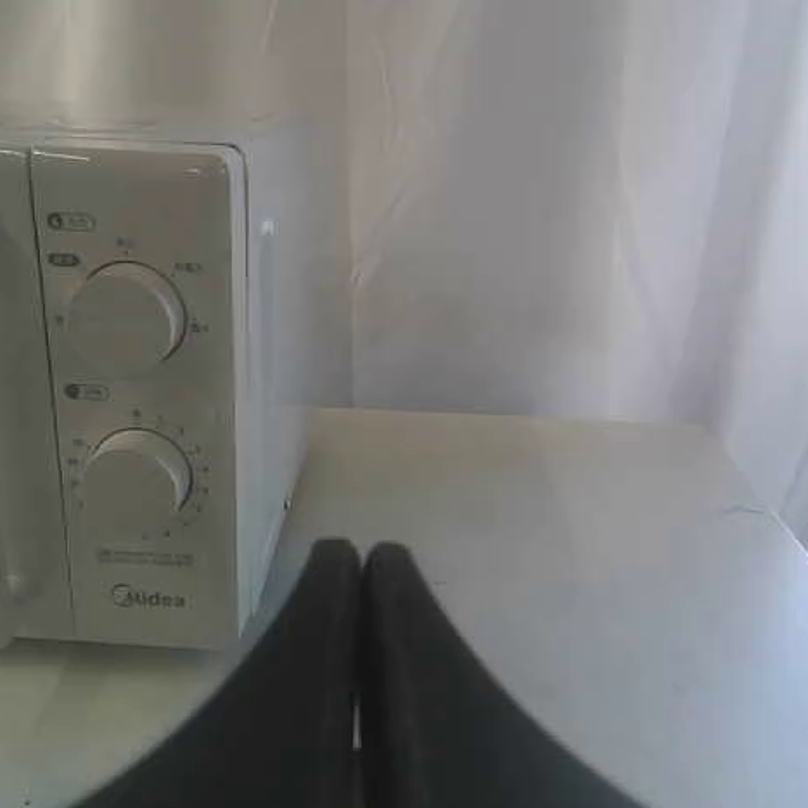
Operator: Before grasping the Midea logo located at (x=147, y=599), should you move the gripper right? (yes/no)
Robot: No
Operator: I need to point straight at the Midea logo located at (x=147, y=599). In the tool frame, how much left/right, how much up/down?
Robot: Shift 3.2 inches to the left and 5.1 inches down.
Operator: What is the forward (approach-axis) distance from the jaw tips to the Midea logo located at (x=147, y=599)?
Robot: 7.4 inches or so.
